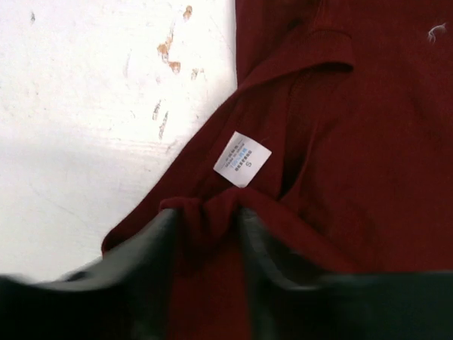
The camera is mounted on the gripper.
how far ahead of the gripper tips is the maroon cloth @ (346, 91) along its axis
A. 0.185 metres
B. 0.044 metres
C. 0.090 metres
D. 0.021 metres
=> C
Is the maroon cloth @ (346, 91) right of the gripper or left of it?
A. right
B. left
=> A
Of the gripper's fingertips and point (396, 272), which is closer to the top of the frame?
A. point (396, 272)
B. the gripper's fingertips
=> B
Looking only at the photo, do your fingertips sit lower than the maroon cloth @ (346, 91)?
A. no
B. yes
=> B
